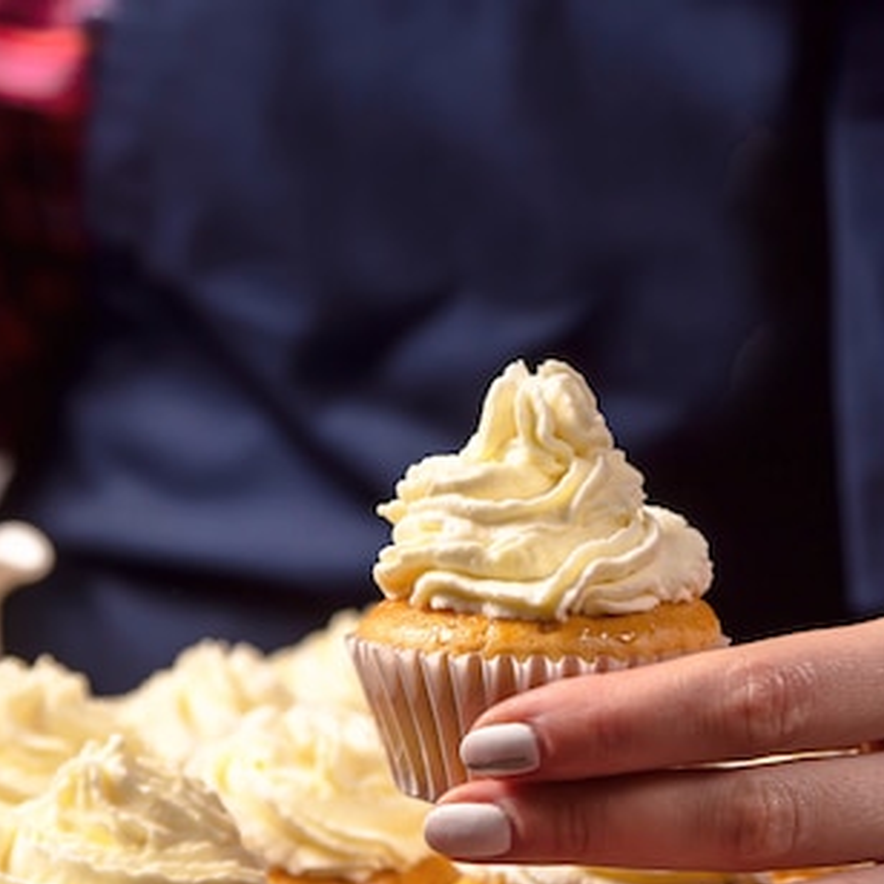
Does the cupcake at 518,575 measure wider than 20 centimeters across?
No.
How far off is the cupcake at 518,575 from the white frosting swirl at 101,862? Round it.
That's roughly 10 centimeters.
